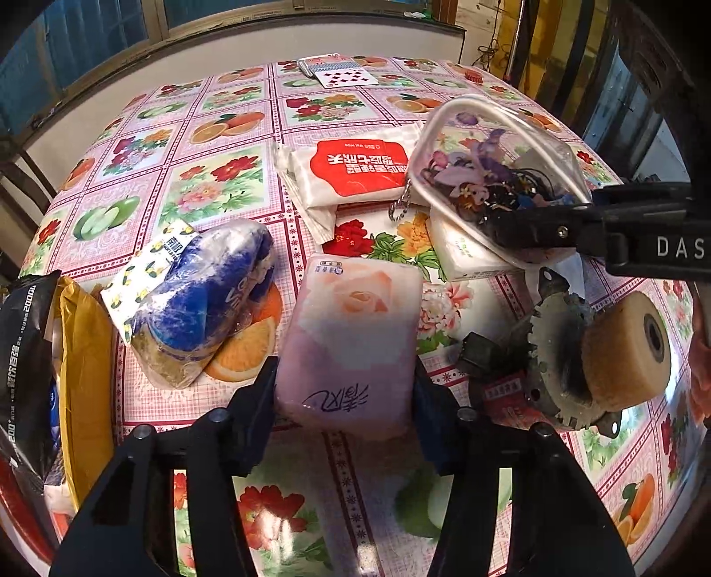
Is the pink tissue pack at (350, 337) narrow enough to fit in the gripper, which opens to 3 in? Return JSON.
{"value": true}
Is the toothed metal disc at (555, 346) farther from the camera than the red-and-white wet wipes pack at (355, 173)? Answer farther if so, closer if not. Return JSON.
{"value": "closer"}
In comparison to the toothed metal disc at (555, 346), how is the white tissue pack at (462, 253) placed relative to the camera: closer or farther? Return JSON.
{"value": "farther"}
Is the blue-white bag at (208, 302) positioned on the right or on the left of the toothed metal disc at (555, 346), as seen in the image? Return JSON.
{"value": "left"}
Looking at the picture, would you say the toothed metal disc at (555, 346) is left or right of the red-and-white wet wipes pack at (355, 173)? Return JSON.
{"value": "right"}
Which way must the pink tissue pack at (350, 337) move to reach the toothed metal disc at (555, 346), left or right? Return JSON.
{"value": "right"}
